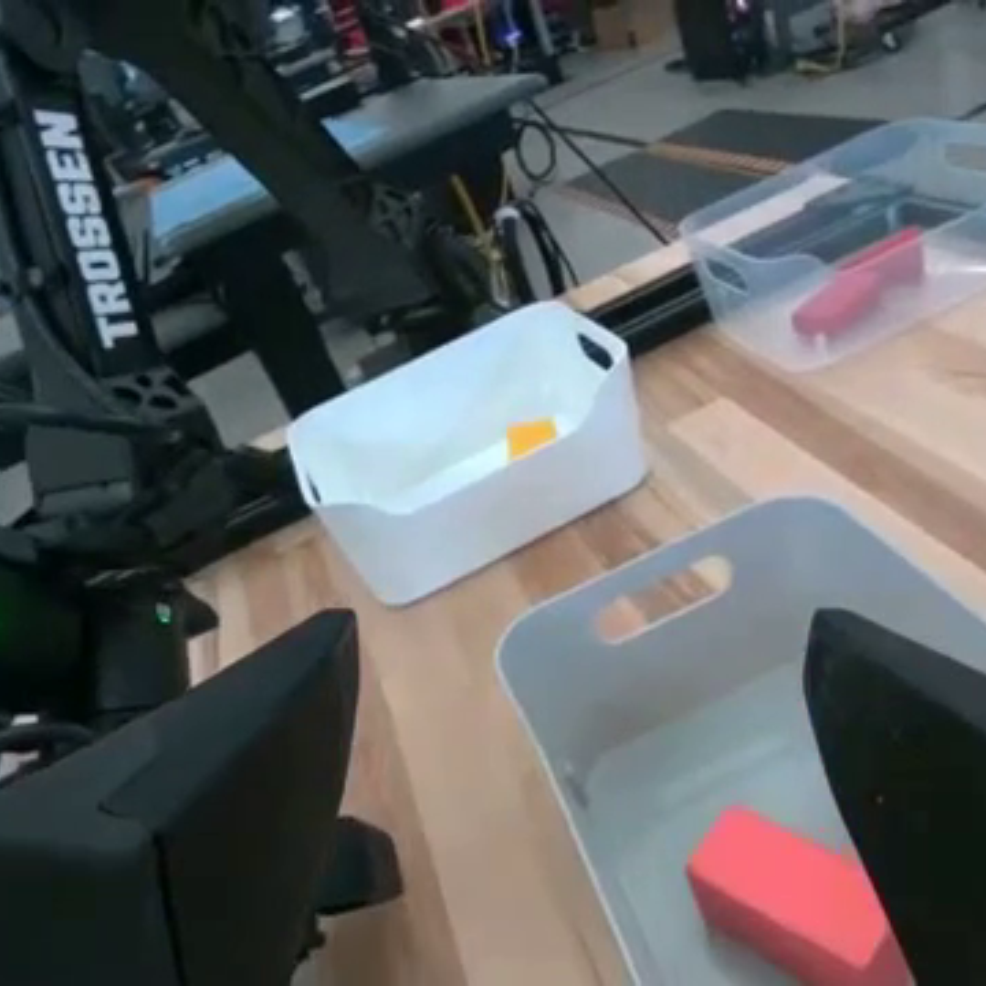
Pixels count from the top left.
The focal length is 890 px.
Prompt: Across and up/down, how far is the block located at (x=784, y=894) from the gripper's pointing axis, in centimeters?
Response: Right 7.3 cm, down 14.6 cm

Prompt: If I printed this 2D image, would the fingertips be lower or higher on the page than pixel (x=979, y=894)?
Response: Higher

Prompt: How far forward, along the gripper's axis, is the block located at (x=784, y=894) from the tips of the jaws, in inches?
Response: ~4.2 in

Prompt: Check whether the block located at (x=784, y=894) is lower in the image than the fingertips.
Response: Yes

